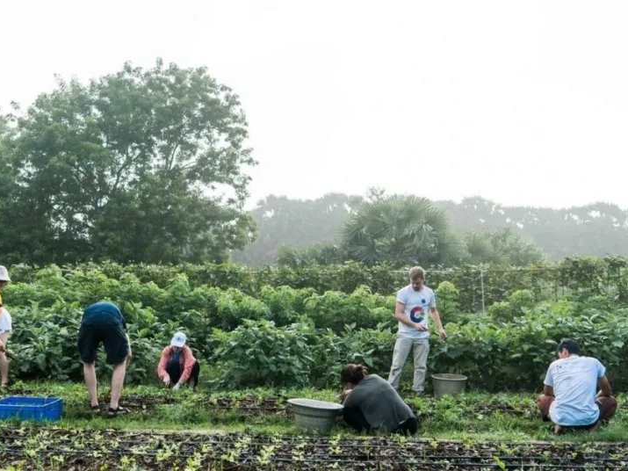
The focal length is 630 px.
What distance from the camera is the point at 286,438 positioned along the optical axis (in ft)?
18.5

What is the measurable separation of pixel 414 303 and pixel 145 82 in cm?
2439

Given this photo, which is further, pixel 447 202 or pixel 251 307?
pixel 447 202

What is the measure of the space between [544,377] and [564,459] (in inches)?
150

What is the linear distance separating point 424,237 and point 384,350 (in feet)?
40.7

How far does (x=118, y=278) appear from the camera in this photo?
16.3 meters

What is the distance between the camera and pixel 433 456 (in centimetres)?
498

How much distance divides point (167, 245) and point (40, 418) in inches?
792

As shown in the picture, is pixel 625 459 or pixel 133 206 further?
pixel 133 206

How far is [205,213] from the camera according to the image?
91.4 ft

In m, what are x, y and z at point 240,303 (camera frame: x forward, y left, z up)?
(11.45, 1.35, -1.25)

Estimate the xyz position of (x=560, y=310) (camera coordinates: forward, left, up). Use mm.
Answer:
(10489, -4059, -1237)

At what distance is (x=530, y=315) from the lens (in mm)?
9854

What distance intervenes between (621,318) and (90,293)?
9083 millimetres

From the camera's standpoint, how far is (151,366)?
895 cm

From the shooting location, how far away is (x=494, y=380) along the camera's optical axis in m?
8.83

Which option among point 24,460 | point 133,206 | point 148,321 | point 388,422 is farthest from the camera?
point 133,206

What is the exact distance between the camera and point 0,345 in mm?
6522

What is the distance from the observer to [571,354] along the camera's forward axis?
6378 mm

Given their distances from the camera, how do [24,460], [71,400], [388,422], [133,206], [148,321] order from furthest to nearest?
1. [133,206]
2. [148,321]
3. [71,400]
4. [388,422]
5. [24,460]

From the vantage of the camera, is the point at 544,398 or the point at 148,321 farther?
the point at 148,321

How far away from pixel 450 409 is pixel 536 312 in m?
4.10

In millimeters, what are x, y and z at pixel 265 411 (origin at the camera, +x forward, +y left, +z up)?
(6876, 532, -1934)
